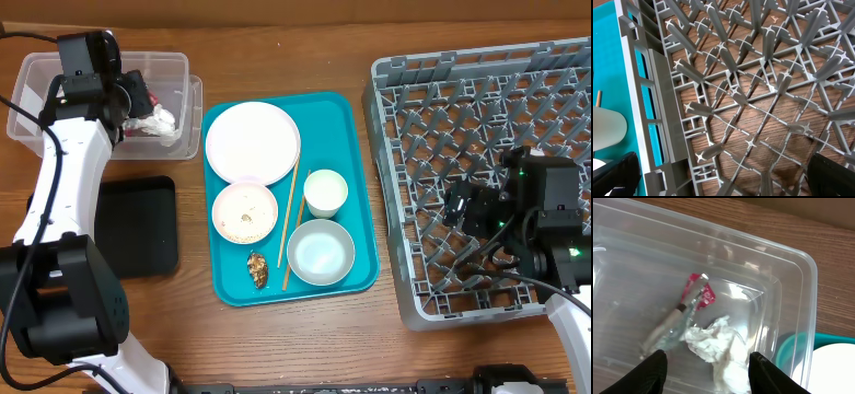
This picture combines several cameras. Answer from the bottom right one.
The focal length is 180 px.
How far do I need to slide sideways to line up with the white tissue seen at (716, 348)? right: 1.0 cm
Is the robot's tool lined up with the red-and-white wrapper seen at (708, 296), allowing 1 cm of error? no
